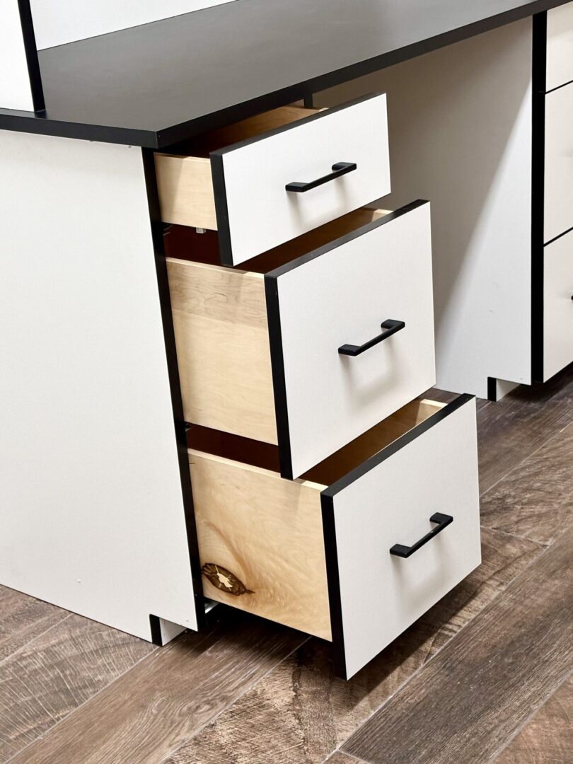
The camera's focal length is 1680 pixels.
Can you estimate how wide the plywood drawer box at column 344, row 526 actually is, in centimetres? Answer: ~40 cm
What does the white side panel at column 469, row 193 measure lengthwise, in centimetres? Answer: ~64 cm
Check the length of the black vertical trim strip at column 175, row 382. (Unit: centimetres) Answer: ~66 cm
